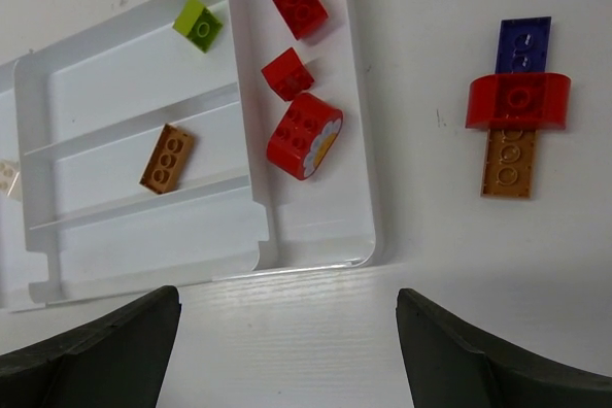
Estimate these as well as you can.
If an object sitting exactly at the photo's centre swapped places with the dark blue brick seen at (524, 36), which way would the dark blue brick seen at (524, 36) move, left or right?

left

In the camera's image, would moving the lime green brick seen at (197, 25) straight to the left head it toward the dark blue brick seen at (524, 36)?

no

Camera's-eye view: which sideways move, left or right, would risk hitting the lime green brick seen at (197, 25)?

left

